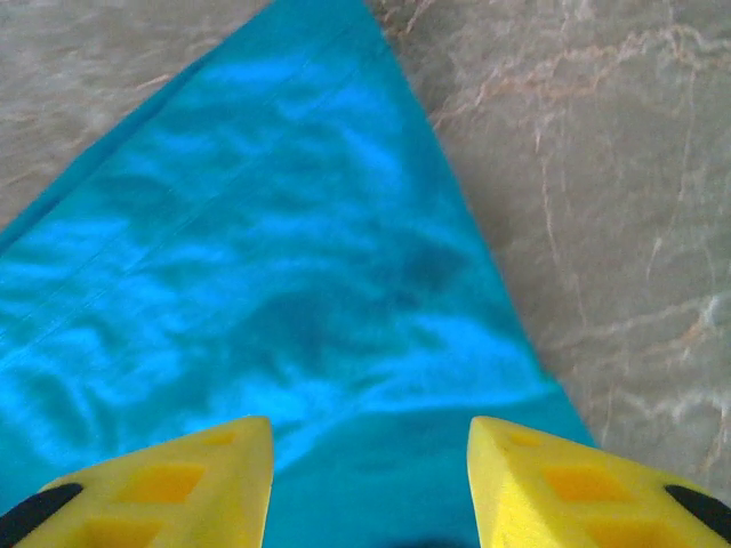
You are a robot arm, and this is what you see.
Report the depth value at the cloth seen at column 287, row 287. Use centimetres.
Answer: 10.1
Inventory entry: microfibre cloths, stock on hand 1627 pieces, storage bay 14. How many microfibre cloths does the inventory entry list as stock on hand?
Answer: The entry lists 1627 pieces on hand.
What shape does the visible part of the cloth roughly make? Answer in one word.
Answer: Triangle
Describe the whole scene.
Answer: A bright blue, slightly wrinkled cloth lies on a grey-brown surface with pale, marble-like veins. Two yellow gripper fingers with black parts reach in from the bottom corners of the view.
